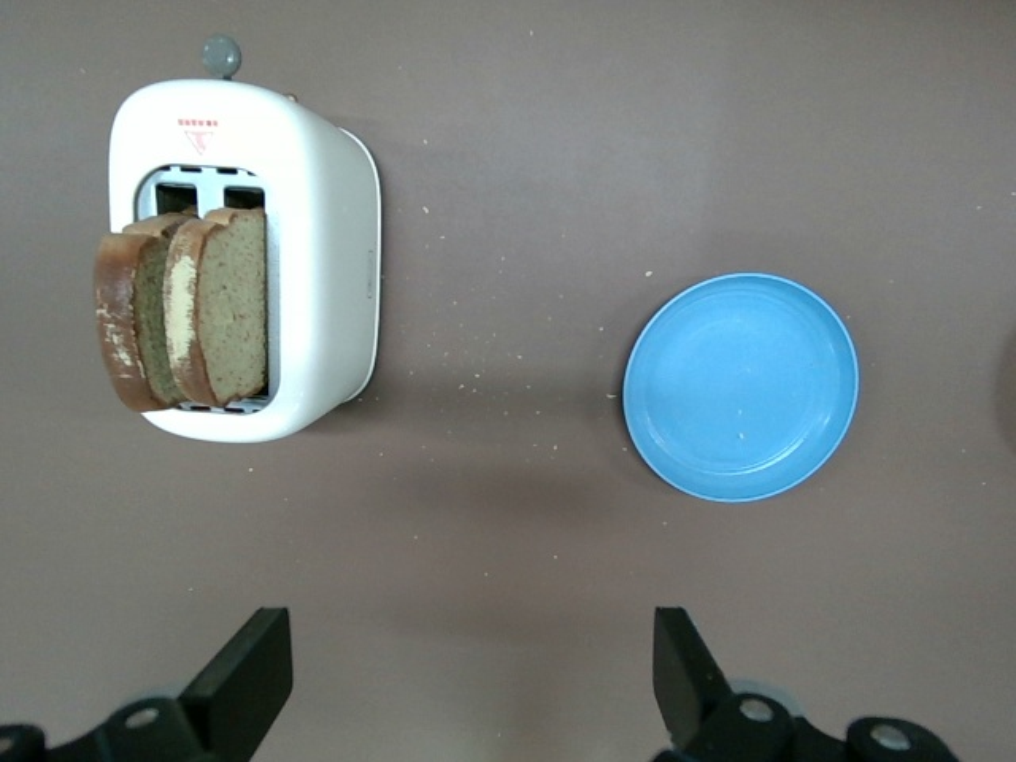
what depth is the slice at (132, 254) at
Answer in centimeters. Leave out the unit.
30.8

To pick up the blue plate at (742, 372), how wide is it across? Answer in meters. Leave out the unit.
0.197

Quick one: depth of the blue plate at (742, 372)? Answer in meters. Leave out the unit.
0.534

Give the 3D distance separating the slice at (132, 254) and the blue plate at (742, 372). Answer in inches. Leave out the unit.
17.9

